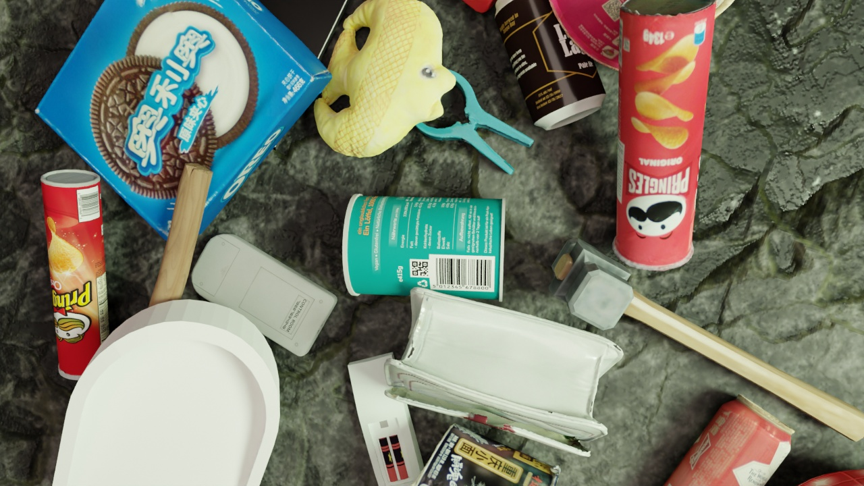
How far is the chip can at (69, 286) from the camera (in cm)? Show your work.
Edges: (57, 170), (77, 379)
Real span parallel to the image plane: about 21.5 cm
Apparent span = sqrt((77 - 57)^2 + (379 - 170)^2) = 210 px
Focal length: about 620 px
Distance = focal length * real span / apparent span = 620 * 21.5 / 210 = 63.5 cm
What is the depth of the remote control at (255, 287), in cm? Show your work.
Edges: (200, 255), (321, 328)
Real span parallel to the image plane: about 15.2 cm
Apparent span = sqrt((321 - 200)^2 + (328 - 255)^2) = 141 px
Distance = focal length * real span / apparent span = 620 * 15.2 / 141 = 66.8 cm
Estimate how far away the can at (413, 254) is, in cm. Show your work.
Edges: (342, 245), (504, 250)
Real span parallel to the image plane: about 15.7 cm
Apparent span = sqrt((504 - 342)^2 + (250 - 245)^2) = 162 px
Distance = focal length * real span / apparent span = 620 * 15.7 / 162 = 60.1 cm
